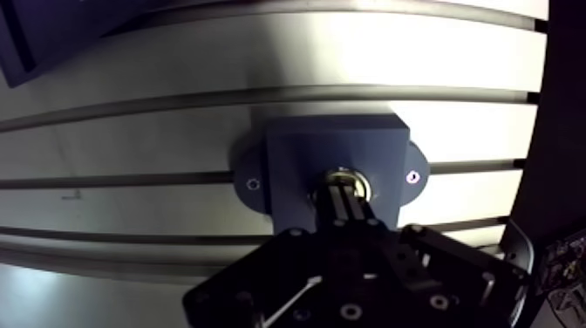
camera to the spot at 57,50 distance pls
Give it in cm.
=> 15.8 cm
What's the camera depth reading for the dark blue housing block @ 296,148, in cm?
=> 16.8 cm
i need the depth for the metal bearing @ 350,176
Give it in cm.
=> 17.2 cm
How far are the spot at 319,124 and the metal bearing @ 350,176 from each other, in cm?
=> 3.2 cm
